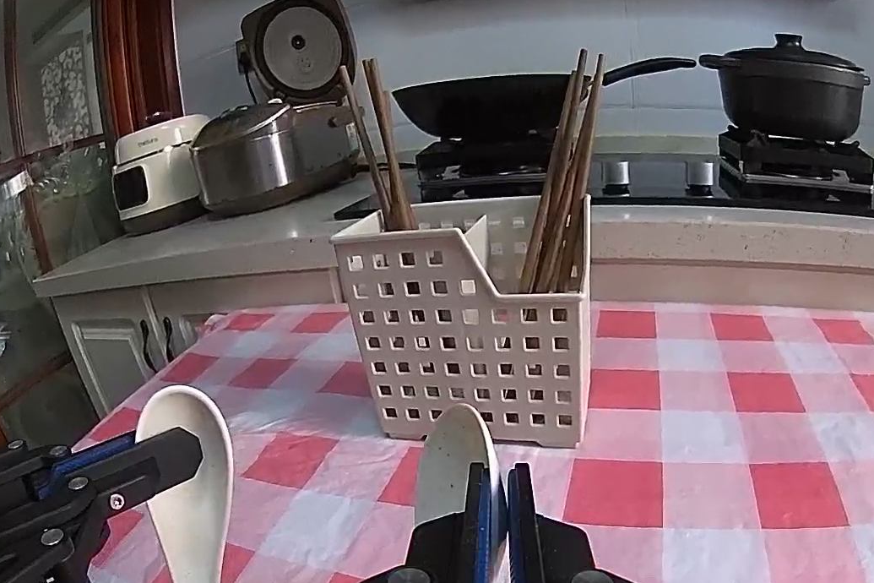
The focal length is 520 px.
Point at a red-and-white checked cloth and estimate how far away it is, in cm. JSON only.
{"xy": [813, 468], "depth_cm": 28.2}
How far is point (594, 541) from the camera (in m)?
0.264
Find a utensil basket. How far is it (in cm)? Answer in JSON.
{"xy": [438, 327], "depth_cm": 31.1}
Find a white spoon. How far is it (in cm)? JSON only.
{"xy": [189, 514], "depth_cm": 15.8}
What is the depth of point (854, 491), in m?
0.257
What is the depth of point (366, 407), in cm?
40.6
